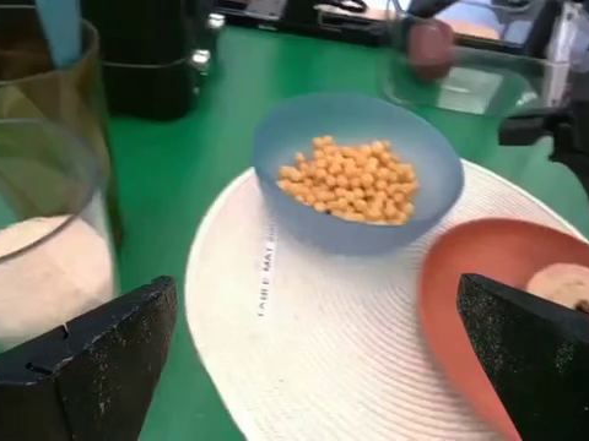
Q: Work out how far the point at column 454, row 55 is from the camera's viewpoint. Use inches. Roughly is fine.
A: It's roughly 20 in from the lens.
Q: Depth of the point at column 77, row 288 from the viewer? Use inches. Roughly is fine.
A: Maybe 7 in.
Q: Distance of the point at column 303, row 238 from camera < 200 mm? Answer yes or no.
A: no
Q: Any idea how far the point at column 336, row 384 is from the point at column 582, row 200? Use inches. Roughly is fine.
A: About 14 in.
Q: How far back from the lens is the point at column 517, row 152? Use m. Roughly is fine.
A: About 0.49 m.
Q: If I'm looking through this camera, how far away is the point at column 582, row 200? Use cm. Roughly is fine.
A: About 44 cm.
